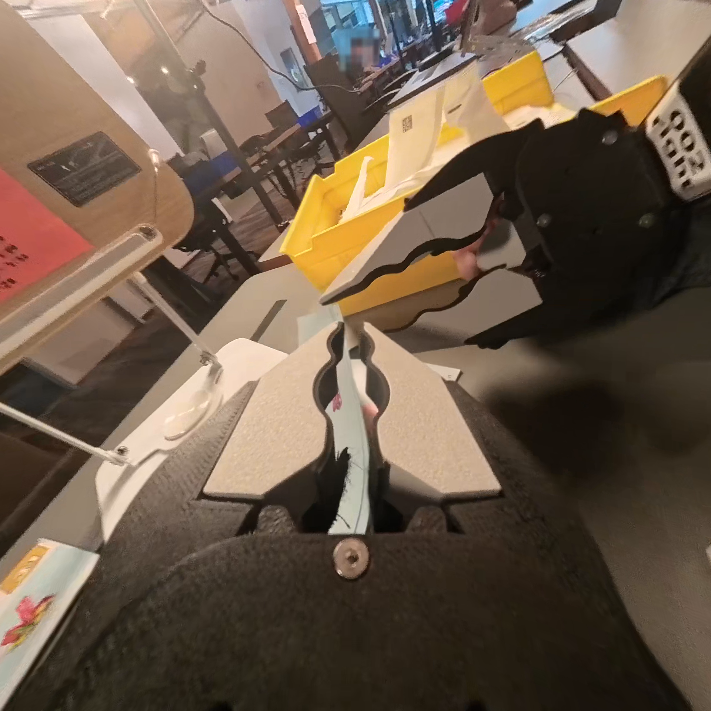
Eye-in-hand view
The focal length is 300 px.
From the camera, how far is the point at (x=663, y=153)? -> 12cm
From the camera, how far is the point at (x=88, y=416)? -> 235cm
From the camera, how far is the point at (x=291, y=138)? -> 240cm
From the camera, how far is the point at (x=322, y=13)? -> 456cm
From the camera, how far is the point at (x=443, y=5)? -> 379cm
